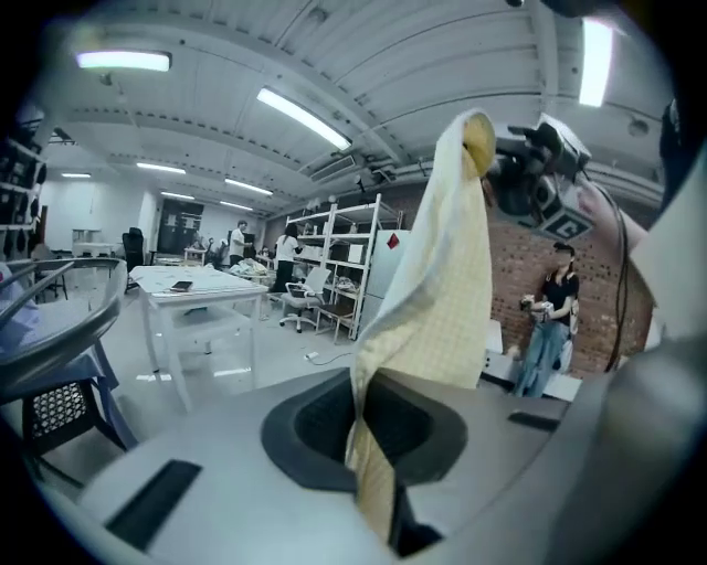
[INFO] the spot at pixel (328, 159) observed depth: 2.70 m
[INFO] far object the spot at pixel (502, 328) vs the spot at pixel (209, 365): the spot at pixel (502, 328)
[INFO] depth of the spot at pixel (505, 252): 1.58 m
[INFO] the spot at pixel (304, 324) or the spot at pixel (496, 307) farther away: the spot at pixel (304, 324)
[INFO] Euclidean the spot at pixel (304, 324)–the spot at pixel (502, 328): 2.69 m
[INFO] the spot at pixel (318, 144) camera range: 2.27 m
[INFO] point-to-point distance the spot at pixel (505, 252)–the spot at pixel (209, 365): 3.27 m
